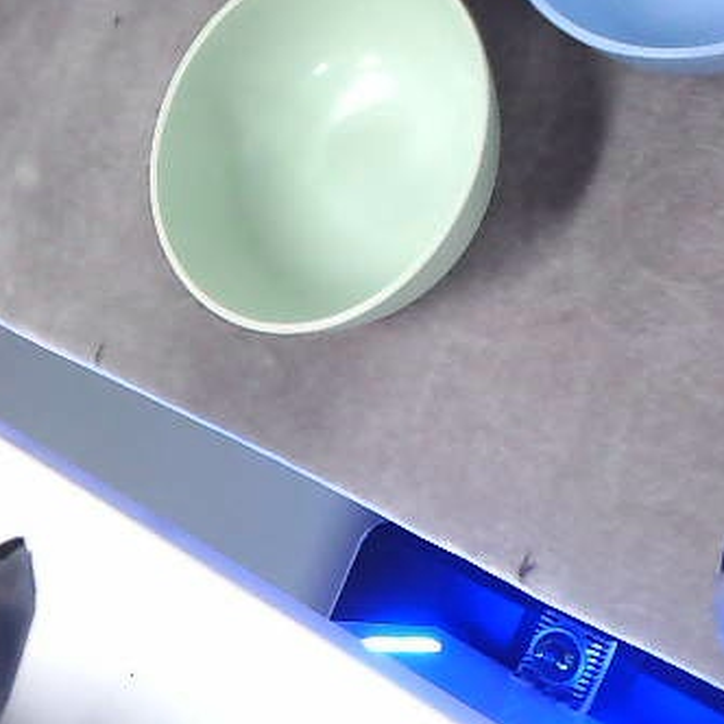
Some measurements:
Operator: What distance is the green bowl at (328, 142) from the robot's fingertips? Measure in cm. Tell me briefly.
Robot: The green bowl at (328, 142) is 28.8 cm away.
